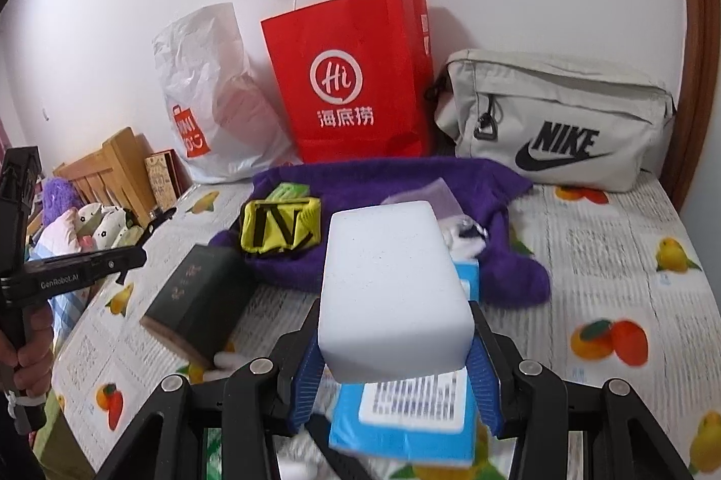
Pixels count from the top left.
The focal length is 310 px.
Width-wise, the white sponge block comes in at 4.9 centimeters.
The depth at the white sponge block is 9.5 centimeters.
